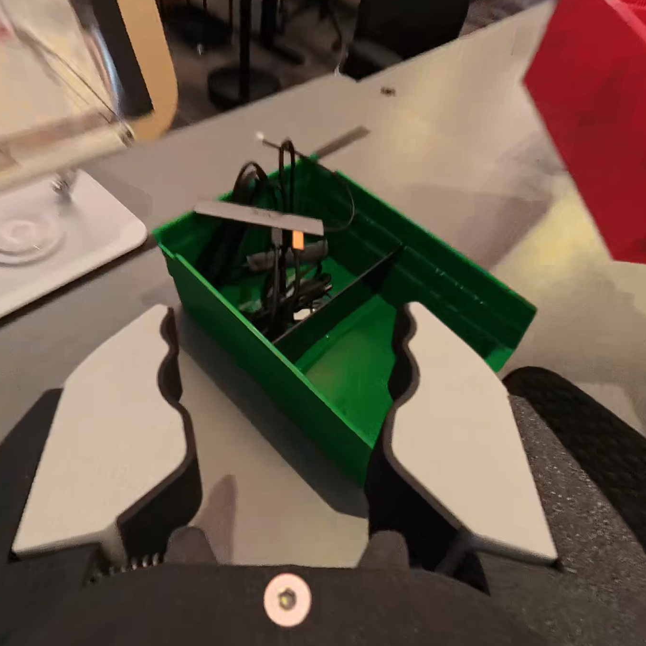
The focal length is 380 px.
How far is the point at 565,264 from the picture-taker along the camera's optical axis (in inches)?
22.73

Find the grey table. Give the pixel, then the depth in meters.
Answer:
(479, 179), 0.666 meters

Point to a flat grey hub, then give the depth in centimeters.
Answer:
[258, 216], 35.4 centimeters

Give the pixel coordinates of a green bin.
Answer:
[270,372]

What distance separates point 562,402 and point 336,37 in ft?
9.66

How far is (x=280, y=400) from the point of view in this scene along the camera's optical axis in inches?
13.75

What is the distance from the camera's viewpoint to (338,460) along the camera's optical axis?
331 millimetres

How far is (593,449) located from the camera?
1.283 feet

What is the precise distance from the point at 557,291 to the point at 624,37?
0.30 meters

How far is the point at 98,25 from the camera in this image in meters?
0.30

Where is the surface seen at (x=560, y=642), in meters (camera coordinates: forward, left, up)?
(0.051, -0.030, -0.041)

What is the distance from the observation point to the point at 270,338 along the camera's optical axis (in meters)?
0.38

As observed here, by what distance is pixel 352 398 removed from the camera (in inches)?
15.13

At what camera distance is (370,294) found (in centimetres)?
45.1

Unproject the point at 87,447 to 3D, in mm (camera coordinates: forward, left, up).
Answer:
(70, 46, -24)

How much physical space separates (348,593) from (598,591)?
0.04 meters

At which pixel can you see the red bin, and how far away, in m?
(637, 120), 0.295 m

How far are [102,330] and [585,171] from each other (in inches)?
18.08
